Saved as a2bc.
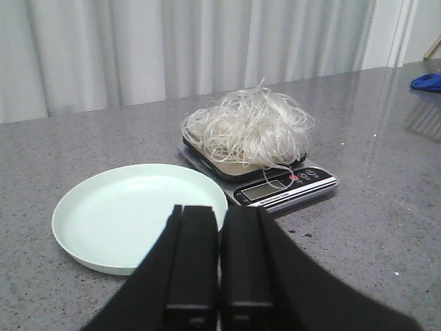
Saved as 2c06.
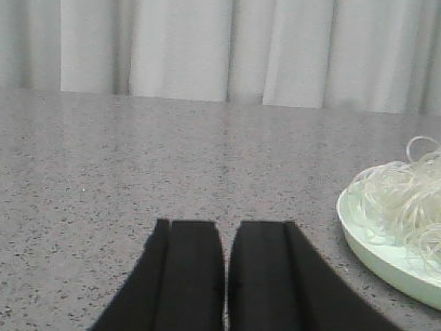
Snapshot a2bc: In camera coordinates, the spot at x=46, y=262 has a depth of 33.6 centimetres.
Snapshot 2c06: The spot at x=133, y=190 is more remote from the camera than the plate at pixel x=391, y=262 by 12.8 centimetres.
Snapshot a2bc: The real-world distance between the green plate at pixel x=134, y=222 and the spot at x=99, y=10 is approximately 45.5 centimetres.
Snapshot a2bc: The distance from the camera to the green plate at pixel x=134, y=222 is 38.8 centimetres.
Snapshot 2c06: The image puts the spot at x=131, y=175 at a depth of 45.1 centimetres.
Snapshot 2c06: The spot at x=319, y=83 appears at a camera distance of 71.0 centimetres.
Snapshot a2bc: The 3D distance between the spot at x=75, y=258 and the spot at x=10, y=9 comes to 46.1 centimetres.
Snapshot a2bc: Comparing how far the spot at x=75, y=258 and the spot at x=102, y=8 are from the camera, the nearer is the spot at x=75, y=258.
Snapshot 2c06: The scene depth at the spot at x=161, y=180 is 44.7 centimetres.
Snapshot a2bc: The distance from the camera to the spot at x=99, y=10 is 64.3 centimetres.
